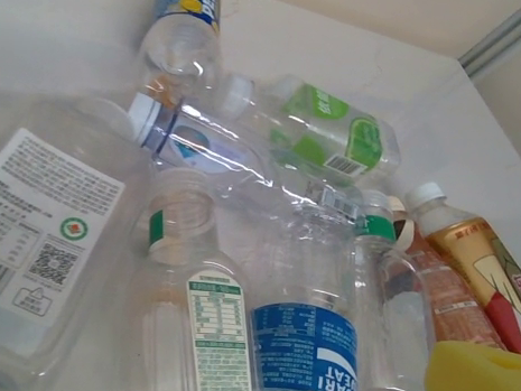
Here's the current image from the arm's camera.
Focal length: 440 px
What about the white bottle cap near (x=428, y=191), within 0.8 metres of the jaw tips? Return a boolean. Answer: True
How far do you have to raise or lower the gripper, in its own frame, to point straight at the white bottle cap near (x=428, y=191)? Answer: Down by 0.087 metres
